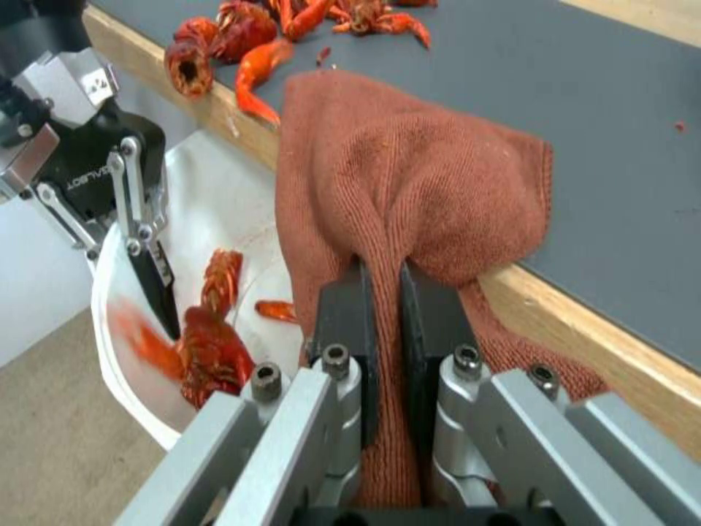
Input: Estimate the distance between the camera and the spot at column 412, row 447.
Output: 10.3cm
Input: The spot at column 562, row 212 vs the spot at column 405, row 143: is the first one farther from the camera? Return a boolean.
Output: true
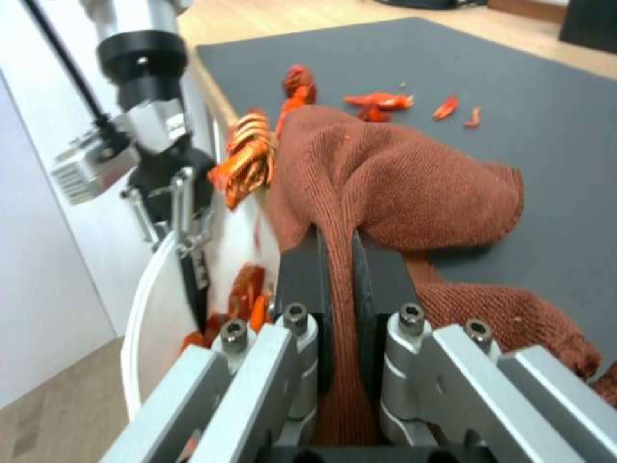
Input: Estimate the distance between the camera and the spot at column 391, row 420.
Output: 9.2cm
Input: The spot at column 502, row 32 vs the spot at column 137, row 354: is the first one farther from the camera? Return a boolean.
Output: true
